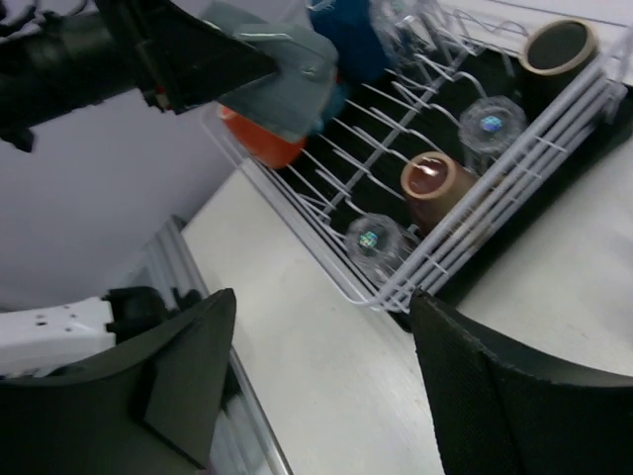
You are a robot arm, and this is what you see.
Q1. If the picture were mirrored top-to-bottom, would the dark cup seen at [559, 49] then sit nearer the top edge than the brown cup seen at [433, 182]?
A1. no

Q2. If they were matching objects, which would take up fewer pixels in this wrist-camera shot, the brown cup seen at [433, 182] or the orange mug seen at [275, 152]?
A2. the orange mug

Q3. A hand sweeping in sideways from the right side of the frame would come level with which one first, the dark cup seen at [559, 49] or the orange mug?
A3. the dark cup

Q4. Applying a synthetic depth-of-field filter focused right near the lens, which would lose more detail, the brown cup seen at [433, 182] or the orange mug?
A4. the orange mug

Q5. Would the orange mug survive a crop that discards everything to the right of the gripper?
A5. yes

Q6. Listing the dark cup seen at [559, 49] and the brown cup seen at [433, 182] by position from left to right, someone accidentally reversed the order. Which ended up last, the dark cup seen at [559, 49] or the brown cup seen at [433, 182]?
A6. the brown cup

